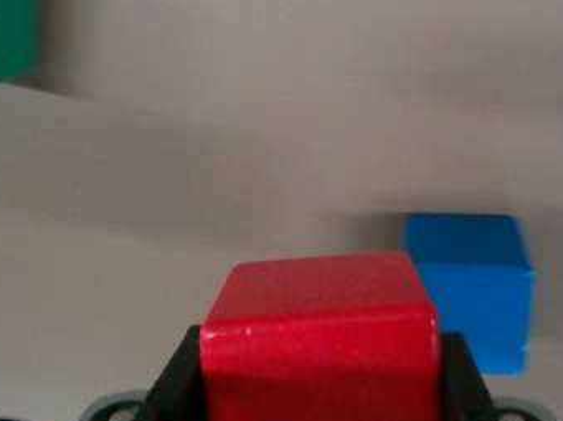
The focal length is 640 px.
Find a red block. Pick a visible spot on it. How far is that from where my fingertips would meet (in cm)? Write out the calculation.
Where the fingertips would meet: pixel (333, 364), depth ≈ 16.4 cm
Red block: pixel (322, 347), depth ≈ 13.3 cm
Ahead = object depth - fingertip depth = 13.3 - 16.4 = -3.1 cm
Right of the fingertips ≈ 0.0 cm
Down from the fingertips ≈ -1.5 cm
Distance = sqrt(ahead^2 + right^2 + down^2) = sqrt((-3.1)^2 + 0.0^2 + (-1.5)^2) = 3.4 cm
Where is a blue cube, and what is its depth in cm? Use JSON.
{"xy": [473, 260], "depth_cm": 24.5}
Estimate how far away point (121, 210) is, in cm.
29.9
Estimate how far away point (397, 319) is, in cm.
13.3
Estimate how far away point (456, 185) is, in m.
0.281
